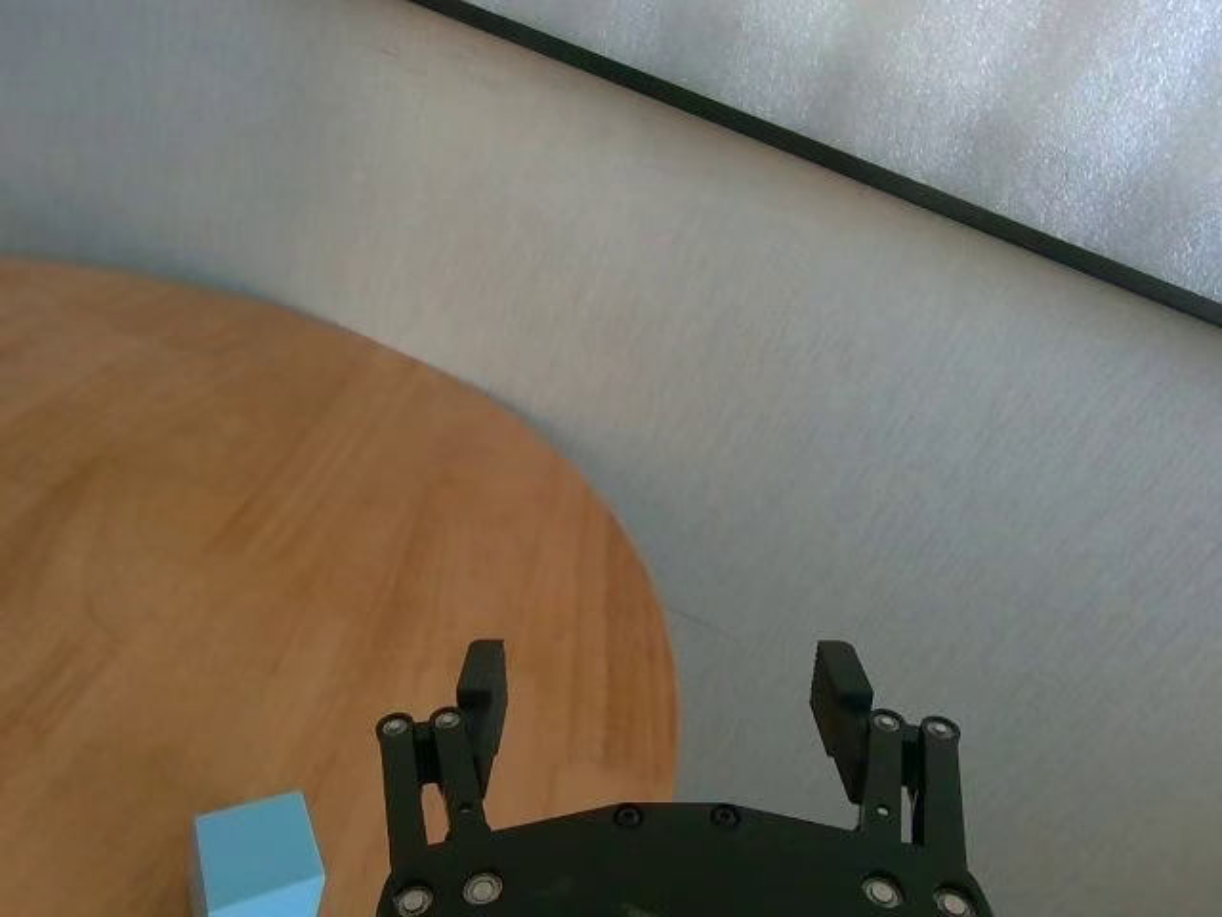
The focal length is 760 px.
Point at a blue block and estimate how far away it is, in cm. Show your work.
Position in the image: (256, 849)
Edge pixels: (197, 853), (317, 853)
Apparent size = 317 − 197 = 120 px
Actual size ≈ 3.2 cm
Distance = focal length × actual size ÷ apparent size = 760 × 3.2 ÷ 120 = 20.3 cm
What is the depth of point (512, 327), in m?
0.56
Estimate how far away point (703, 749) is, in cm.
67.5
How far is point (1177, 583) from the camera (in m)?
0.51
